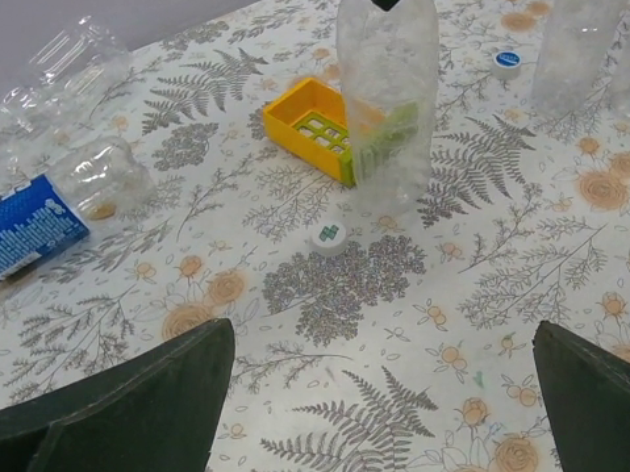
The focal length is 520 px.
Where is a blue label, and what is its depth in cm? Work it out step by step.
Position in the image: (26, 226)
Edges: (5, 196), (38, 259)
Apparent size = √((38 - 5)² + (259 - 196)²) = 71 px
Actual size ≈ 5.3 cm
Distance from the camera = focal length × actual size / apparent size = 520 × 5.3 / 71 = 38.8 cm
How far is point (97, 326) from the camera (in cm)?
39.2
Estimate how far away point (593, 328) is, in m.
0.382
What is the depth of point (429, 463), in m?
0.332
